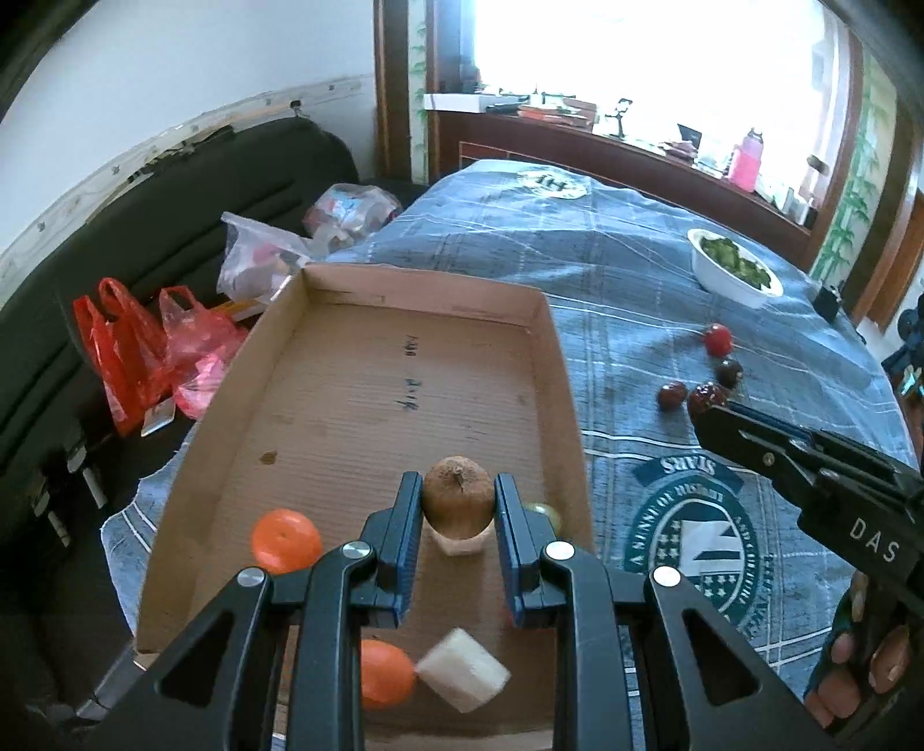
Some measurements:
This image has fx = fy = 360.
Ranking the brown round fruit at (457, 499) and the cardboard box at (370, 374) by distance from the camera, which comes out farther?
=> The cardboard box is the farther one.
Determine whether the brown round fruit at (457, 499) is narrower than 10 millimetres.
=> nope
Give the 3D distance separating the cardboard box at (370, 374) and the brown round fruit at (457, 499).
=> ~0.16 metres
